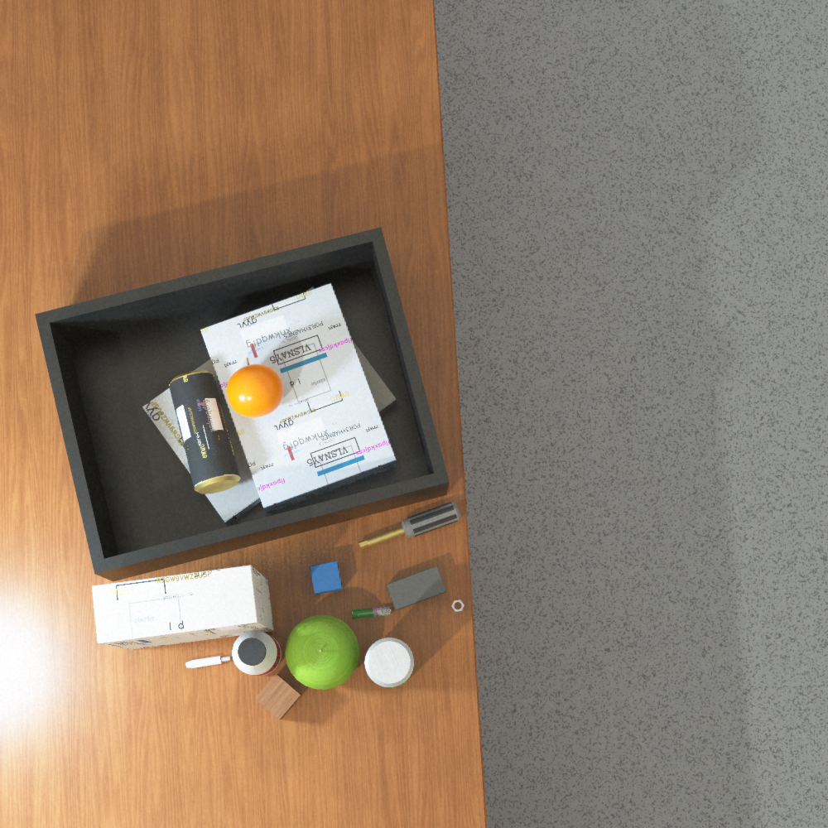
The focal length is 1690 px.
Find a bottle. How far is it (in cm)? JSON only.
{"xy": [257, 653], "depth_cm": 183.3}
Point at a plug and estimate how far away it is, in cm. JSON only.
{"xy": [207, 661], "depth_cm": 193.3}
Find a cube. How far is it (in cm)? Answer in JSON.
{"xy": [326, 577], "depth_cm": 192.8}
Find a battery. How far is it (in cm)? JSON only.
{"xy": [371, 612], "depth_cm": 194.2}
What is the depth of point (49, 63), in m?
2.06
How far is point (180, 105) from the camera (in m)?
2.05
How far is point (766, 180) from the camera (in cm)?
267.9
